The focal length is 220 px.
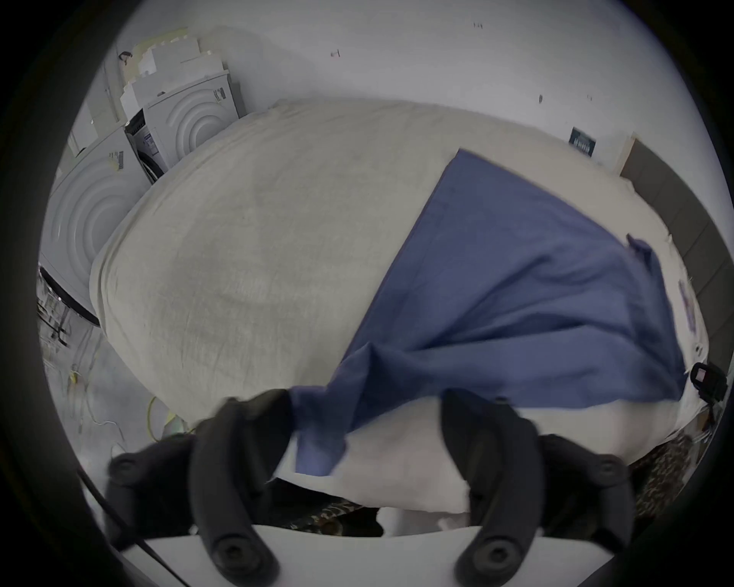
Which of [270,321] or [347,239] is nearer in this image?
[270,321]

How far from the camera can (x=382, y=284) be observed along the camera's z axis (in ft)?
0.60

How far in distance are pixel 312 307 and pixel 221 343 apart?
0.297ft

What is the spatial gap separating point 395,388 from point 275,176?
0.35 m

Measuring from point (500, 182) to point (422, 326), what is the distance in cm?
28.6

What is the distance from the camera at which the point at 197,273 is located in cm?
20.1

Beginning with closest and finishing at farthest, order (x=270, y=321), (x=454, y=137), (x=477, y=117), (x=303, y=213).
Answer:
1. (x=270, y=321)
2. (x=303, y=213)
3. (x=454, y=137)
4. (x=477, y=117)

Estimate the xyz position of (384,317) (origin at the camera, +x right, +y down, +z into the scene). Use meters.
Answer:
(0.013, 0.018, 0.167)

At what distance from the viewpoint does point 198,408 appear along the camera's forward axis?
128mm

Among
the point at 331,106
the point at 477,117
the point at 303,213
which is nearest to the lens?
the point at 303,213

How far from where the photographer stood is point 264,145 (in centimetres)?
39.4

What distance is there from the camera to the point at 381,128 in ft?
1.29

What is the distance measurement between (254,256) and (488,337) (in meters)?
0.23

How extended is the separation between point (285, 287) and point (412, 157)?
28.7cm

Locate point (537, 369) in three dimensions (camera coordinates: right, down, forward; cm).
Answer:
(14.1, 6.2, 13.6)

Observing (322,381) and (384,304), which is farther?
(384,304)

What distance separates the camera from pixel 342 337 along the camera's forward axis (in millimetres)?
161

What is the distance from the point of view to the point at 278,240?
0.714 feet

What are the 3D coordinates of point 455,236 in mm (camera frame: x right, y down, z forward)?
(92, -60, 210)

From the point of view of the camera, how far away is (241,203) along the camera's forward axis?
0.870ft

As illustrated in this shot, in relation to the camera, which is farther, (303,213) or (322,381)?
(303,213)

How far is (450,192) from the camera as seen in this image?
25.2 centimetres

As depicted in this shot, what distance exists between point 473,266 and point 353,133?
0.39 m
